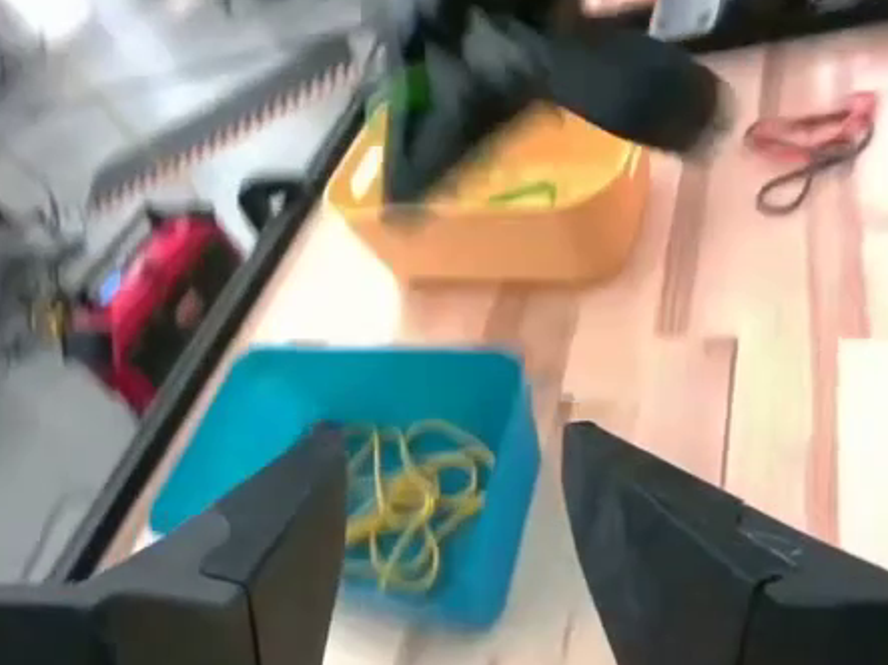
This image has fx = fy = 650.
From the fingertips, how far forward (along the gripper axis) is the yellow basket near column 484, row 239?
29.2 cm
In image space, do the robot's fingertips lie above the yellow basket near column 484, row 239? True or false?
false
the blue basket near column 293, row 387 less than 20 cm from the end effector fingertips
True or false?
false
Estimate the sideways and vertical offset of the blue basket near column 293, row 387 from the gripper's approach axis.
left: 7.7 cm, then down: 11.4 cm
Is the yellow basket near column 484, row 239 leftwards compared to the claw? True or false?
false
